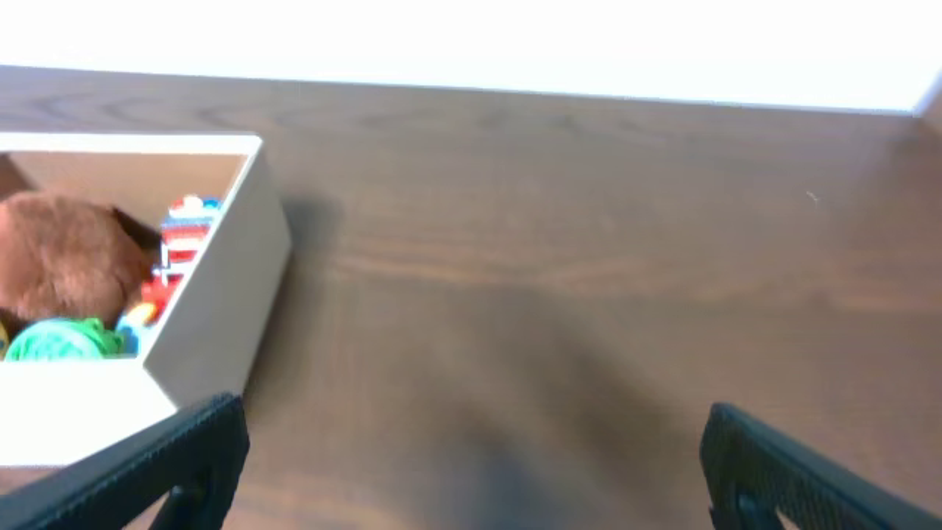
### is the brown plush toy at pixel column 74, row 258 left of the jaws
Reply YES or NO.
YES.

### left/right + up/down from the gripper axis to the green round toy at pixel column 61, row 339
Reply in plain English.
The alignment correction needed for the green round toy at pixel column 61, row 339 in the gripper's frame is 197 mm left and 58 mm down.

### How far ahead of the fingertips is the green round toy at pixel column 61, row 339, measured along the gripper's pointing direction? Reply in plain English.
Depth-wise, along the approach, the green round toy at pixel column 61, row 339 lies in front of the fingers by 120 mm.

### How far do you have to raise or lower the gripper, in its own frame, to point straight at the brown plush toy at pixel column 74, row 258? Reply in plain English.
The TCP, moving up or down in the end effector's frame to center on the brown plush toy at pixel column 74, row 258, needs to go 42 mm down.

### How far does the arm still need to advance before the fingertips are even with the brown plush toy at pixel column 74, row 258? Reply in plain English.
The along-axis distance from the fingertips to the brown plush toy at pixel column 74, row 258 works out to 182 mm.

